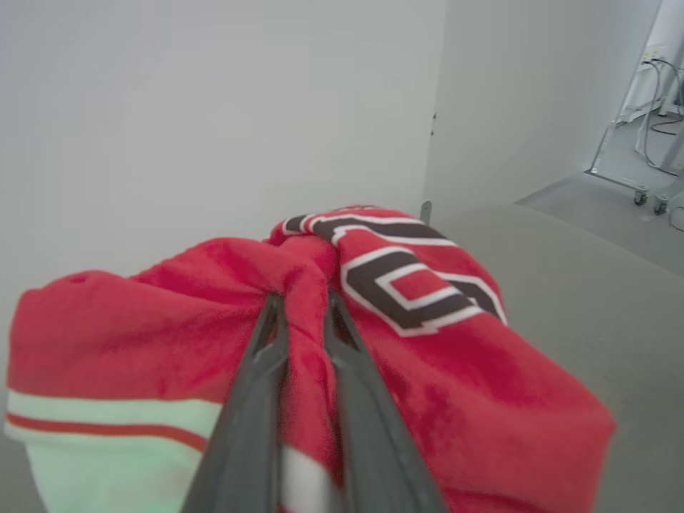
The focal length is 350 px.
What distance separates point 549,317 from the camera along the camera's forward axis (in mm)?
494

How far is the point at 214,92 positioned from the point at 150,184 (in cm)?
15.1

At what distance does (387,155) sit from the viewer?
66.2 cm

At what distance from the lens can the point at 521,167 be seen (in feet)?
3.384

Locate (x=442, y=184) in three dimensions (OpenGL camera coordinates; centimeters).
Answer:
(22.1, 15.8, -79.8)

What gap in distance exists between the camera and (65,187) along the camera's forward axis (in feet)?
1.315

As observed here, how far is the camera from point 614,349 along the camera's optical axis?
17.93 inches

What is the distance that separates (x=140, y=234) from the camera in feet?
1.579

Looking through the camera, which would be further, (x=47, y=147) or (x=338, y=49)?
(x=338, y=49)

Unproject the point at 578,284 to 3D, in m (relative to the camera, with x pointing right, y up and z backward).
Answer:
(0.350, -0.042, -0.551)

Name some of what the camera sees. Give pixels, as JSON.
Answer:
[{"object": "chest lettering", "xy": [402, 278]}]

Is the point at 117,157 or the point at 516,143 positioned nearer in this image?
the point at 117,157

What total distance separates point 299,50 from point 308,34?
0.023 meters

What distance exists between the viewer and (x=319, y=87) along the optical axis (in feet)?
1.707

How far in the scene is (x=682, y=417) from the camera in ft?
1.290

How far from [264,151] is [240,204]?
3.58 inches

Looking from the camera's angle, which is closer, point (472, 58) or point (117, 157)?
point (117, 157)

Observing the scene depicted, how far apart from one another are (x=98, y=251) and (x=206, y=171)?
0.189m
